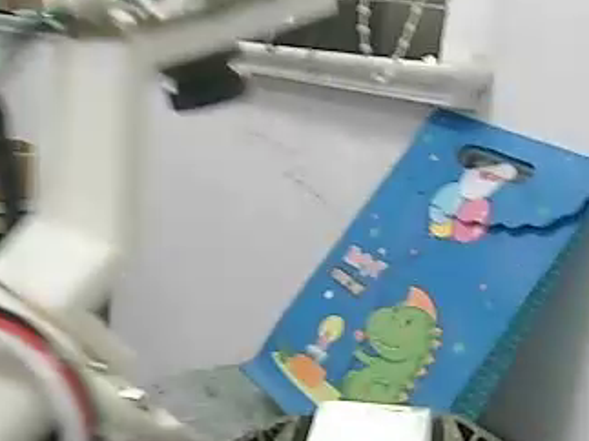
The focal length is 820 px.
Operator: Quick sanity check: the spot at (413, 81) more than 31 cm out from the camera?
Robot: yes
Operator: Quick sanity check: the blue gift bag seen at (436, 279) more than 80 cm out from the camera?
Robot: no
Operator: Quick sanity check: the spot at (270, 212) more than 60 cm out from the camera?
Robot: yes
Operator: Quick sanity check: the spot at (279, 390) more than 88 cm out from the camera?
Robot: no
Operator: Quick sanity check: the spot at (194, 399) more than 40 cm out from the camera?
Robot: yes
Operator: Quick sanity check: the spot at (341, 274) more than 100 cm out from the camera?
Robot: no
